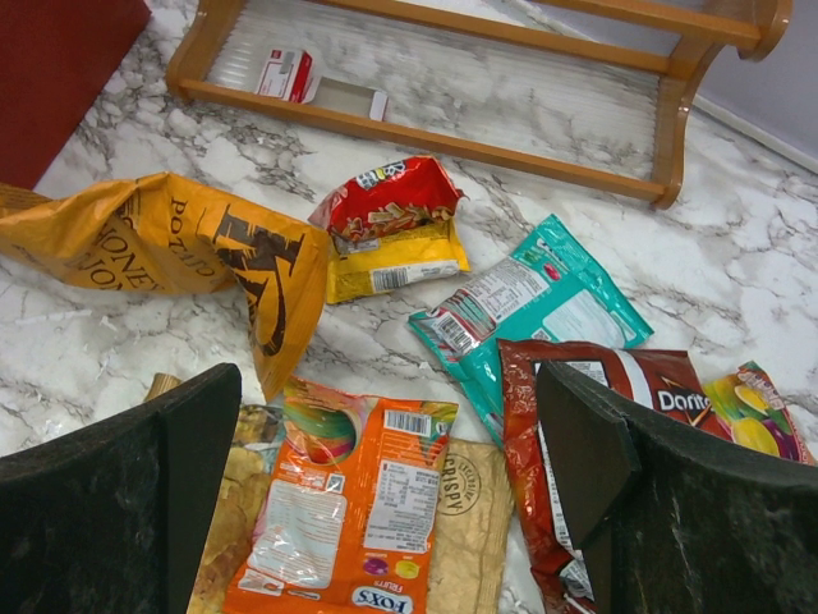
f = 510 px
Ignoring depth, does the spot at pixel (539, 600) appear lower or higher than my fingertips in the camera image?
Lower.
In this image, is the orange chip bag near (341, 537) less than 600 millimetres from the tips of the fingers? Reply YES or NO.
YES.
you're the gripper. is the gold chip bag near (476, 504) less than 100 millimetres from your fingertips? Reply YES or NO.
NO.
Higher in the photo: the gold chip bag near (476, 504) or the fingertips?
The fingertips.
